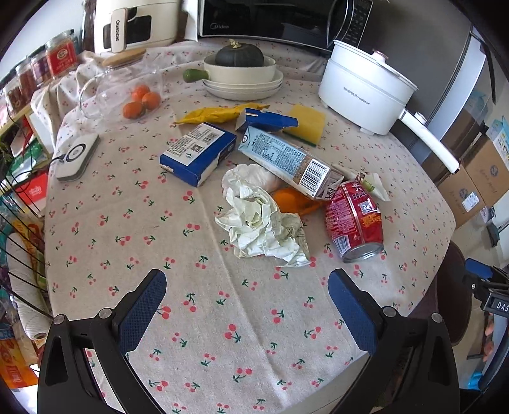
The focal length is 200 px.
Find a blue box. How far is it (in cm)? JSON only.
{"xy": [198, 153], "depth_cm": 21.9}
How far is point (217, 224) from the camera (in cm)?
20.3
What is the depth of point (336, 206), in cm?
20.2
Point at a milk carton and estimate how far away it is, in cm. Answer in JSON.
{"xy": [286, 159], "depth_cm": 18.8}
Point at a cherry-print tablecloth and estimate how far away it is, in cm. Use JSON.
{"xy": [133, 223], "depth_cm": 18.8}
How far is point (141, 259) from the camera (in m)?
0.170
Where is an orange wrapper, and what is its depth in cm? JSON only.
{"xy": [292, 200], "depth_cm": 19.1}
